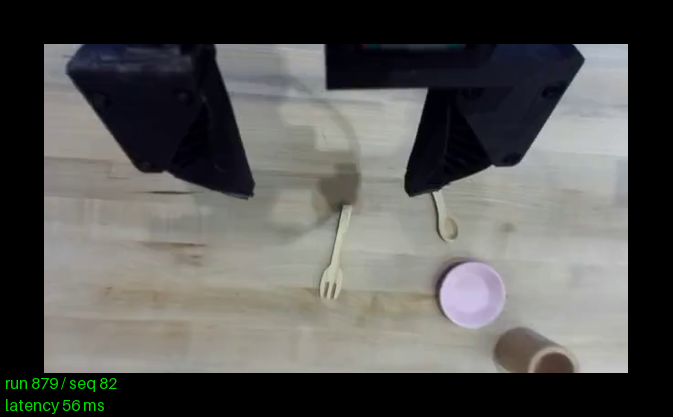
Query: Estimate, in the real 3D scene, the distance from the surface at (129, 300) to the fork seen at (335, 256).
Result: 244mm
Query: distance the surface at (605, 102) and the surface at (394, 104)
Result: 266mm
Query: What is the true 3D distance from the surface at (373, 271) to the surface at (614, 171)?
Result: 327mm
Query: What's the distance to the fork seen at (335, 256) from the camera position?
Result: 396mm
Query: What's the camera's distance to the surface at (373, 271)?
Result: 400mm
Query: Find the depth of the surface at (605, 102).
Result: 416mm
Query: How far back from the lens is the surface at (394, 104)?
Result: 401mm
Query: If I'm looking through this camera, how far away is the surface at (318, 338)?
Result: 398mm
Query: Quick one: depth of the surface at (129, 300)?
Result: 385mm
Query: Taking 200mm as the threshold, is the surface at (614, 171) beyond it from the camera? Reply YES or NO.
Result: YES
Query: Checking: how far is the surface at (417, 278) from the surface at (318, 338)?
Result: 139mm
